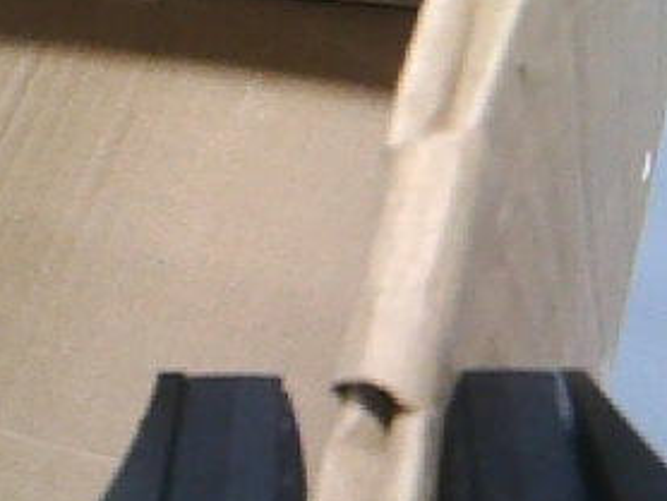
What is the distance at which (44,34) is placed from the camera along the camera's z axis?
0.384 meters

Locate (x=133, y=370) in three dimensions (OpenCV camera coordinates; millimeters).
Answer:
(-53, 31, 320)

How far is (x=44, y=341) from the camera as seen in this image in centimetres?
32.9

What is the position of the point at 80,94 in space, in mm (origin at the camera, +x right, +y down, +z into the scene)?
(-80, -50, 375)

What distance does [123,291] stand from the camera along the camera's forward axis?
33.2 centimetres

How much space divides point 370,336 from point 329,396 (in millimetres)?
226

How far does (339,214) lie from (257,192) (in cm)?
2.5

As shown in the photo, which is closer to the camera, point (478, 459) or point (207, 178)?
point (478, 459)

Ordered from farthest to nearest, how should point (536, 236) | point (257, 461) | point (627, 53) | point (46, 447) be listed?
point (46, 447)
point (627, 53)
point (536, 236)
point (257, 461)

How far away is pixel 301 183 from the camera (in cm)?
34.5

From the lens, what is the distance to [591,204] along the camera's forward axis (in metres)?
0.186

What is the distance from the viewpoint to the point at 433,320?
106mm

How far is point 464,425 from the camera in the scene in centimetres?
10.3

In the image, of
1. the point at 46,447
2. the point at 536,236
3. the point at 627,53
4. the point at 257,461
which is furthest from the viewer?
the point at 46,447

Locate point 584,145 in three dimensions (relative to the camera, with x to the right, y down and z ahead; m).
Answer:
(0.035, -0.015, 0.163)

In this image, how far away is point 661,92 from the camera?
32.6 centimetres

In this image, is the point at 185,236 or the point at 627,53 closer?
the point at 627,53

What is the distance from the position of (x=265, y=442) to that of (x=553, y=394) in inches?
1.02

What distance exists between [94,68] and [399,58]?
98mm

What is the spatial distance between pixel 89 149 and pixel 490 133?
27.0 cm

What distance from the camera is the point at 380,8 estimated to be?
1.162 feet

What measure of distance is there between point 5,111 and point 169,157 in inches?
2.49
